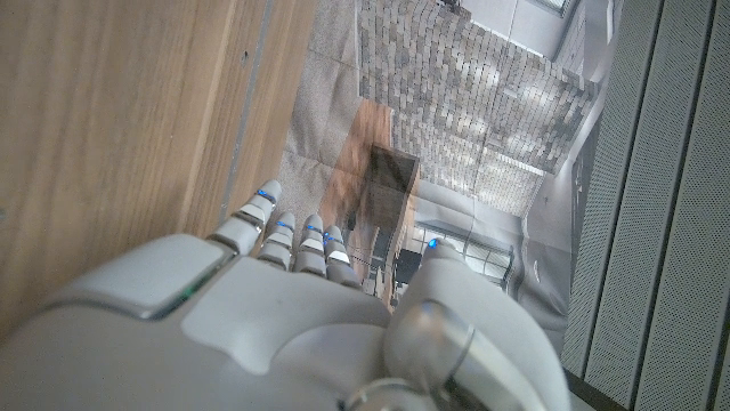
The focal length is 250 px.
- Pixel (200, 180) is how far from the camera?
Options: 22 cm | 2 cm | 5 cm | 10 cm
- 22 cm
- Pixel (364, 251) is how far from the camera?
Options: 59 cm | 41 cm | 87 cm
- 59 cm
- Pixel (396, 59) is how far from the camera?
Options: 61 cm | 180 cm | 105 cm | 309 cm
- 61 cm
- Pixel (91, 140) is how far from the camera?
Options: 8 cm | 11 cm
- 11 cm
